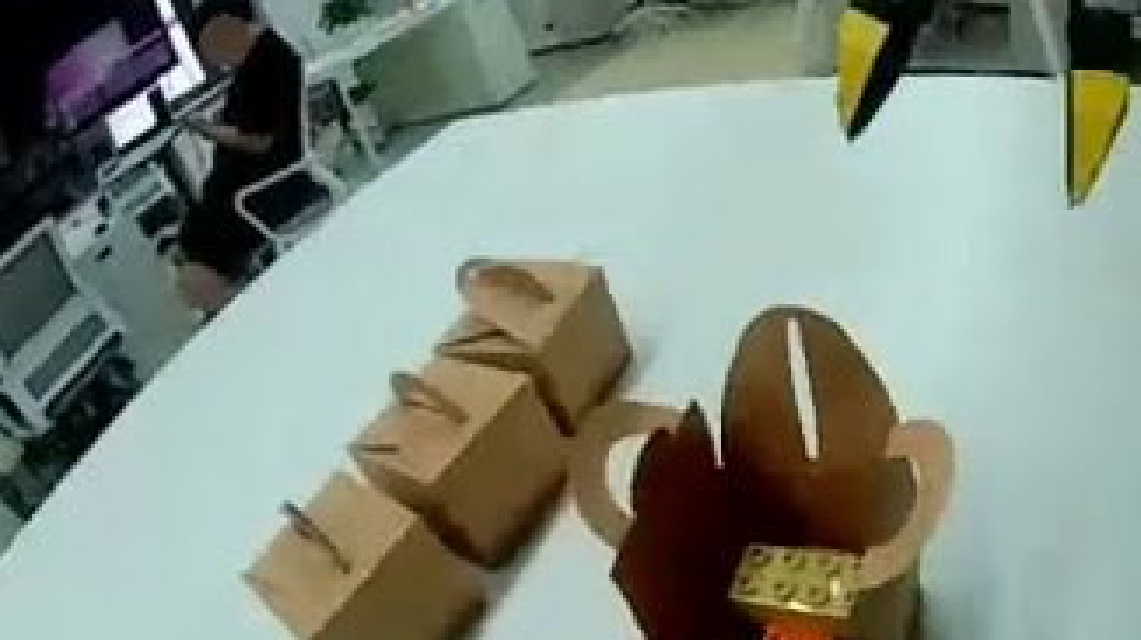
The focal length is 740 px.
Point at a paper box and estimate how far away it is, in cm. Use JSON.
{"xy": [544, 323], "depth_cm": 48.4}
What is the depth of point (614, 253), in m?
0.71
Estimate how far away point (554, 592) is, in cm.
42.8
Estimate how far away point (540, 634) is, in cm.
40.9
